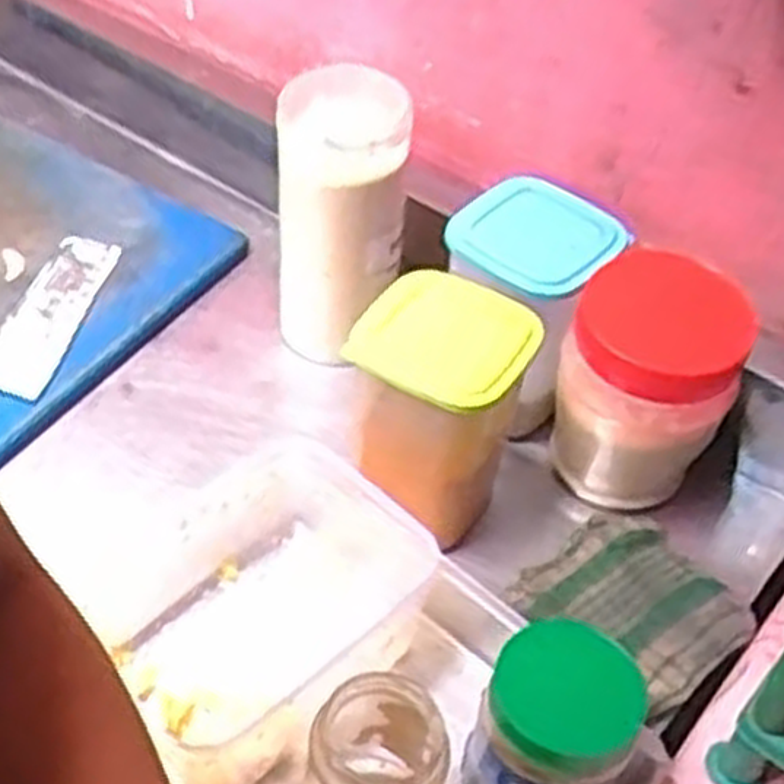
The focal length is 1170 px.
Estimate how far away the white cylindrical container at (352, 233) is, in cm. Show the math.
Edge pixels: (342, 63), (342, 364)
True size ≈ 22.5 cm
Size in pixels = 364 − 63 = 301 px
Depth = focal length × true size / size in pixels = 1170 × 22.5 / 301 = 87.5 cm
